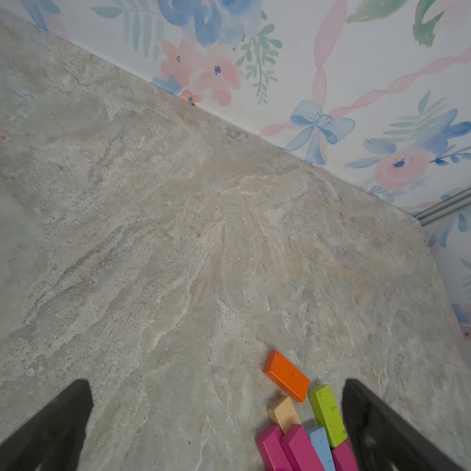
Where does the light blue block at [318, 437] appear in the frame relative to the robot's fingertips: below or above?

Below.

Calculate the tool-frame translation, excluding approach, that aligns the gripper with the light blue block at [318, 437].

Right: 5.0 inches, down: 10.4 inches.

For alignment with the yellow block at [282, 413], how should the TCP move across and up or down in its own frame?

Right: 3.0 inches, down: 8.9 inches.

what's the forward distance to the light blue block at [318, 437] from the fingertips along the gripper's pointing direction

4.9 inches.

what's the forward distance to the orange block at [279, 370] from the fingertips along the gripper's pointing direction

6.6 inches.

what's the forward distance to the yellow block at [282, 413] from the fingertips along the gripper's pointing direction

5.1 inches.

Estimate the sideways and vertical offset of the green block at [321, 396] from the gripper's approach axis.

Right: 5.5 inches, down: 9.6 inches.

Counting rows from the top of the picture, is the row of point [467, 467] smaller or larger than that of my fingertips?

Larger.

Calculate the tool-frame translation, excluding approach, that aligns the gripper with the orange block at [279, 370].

Right: 3.1 inches, down: 7.9 inches.

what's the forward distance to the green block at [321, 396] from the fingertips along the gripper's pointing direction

6.4 inches.

